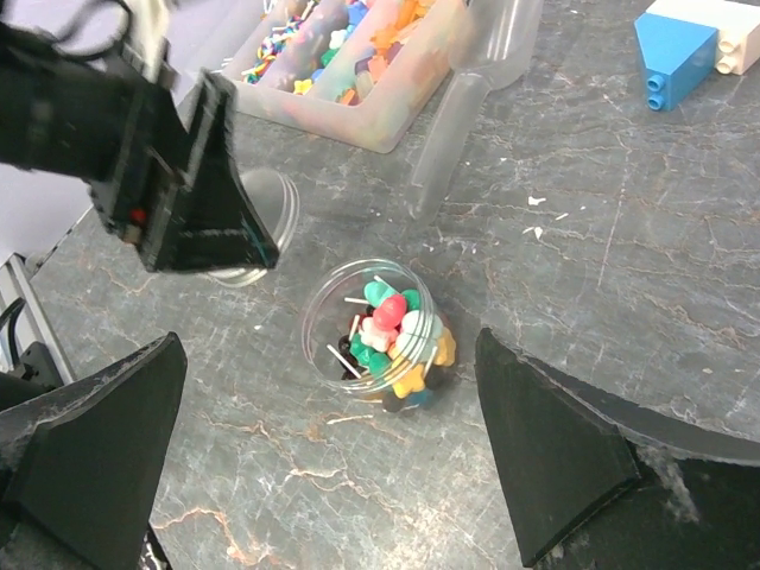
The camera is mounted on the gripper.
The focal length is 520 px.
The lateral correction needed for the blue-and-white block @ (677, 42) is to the right.
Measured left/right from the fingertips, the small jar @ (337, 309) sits 4 mm to the right.
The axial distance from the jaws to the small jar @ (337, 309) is 129 mm.
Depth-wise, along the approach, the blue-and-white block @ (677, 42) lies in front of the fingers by 226 mm.
